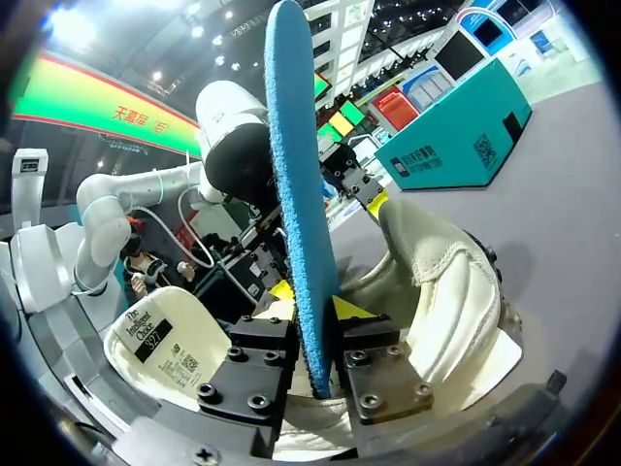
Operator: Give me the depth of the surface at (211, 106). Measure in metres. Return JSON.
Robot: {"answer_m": 0.228}
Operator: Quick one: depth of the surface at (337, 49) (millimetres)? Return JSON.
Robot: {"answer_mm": 5655}
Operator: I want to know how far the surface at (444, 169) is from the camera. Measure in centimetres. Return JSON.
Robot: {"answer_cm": 30.4}
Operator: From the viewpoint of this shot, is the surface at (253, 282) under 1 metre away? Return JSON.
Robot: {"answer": false}
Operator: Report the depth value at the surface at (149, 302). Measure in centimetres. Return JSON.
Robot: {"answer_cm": 9.9}
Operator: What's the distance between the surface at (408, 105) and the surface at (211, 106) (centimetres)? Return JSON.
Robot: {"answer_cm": 796.5}
